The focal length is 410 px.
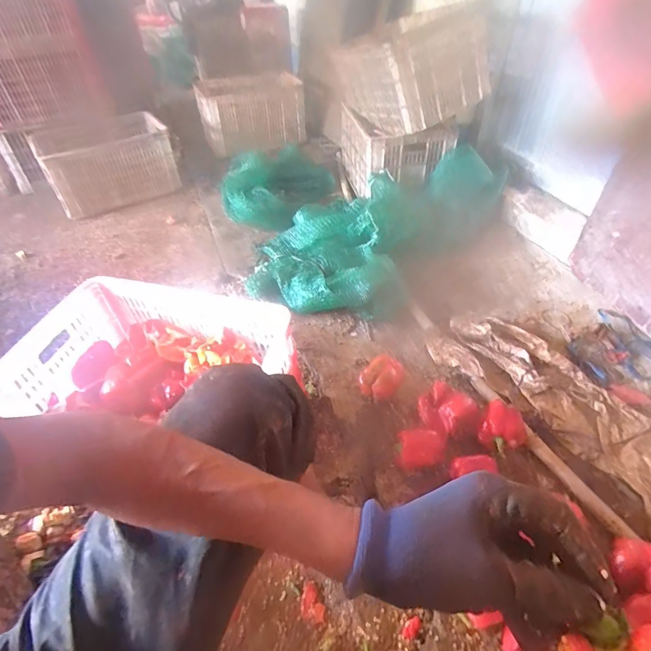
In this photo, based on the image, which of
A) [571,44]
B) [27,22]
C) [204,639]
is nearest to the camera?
[204,639]

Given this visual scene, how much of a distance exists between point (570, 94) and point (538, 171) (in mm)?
330

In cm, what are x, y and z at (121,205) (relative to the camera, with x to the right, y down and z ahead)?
(-96.8, -57.0, 194.4)

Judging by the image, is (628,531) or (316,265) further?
(316,265)

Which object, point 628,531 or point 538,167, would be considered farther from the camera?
point 538,167

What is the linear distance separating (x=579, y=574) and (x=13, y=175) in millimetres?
2754

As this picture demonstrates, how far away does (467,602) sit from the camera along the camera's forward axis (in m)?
0.24

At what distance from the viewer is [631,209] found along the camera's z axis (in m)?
1.11

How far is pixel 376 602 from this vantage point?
0.68 m

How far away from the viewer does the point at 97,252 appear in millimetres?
1644

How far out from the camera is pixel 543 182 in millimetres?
1853

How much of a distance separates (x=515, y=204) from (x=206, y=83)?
179.5 cm

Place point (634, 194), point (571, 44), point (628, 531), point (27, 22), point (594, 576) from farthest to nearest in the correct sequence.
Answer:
point (27, 22) → point (571, 44) → point (634, 194) → point (628, 531) → point (594, 576)

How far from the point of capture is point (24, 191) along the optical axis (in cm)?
219.6

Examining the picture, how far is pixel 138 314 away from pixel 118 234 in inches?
35.34

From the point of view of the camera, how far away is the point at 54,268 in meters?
1.59

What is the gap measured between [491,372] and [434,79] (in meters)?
1.01

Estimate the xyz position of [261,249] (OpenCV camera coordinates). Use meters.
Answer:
(-0.229, -0.272, 1.468)

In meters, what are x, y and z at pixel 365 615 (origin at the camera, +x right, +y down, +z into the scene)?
(0.067, 0.478, 0.675)

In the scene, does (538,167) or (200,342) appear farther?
(538,167)

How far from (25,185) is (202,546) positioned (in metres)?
2.51

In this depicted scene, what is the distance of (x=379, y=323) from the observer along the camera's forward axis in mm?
1175

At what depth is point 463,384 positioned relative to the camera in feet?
3.51
